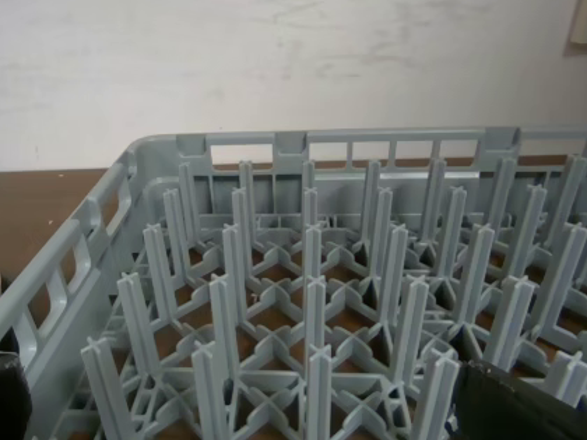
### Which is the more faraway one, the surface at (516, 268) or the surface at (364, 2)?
The surface at (364, 2), I'd say.

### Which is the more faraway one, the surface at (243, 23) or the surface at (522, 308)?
The surface at (243, 23), I'd say.

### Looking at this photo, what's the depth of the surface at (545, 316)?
33.0 cm.

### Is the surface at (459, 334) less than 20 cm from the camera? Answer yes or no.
no

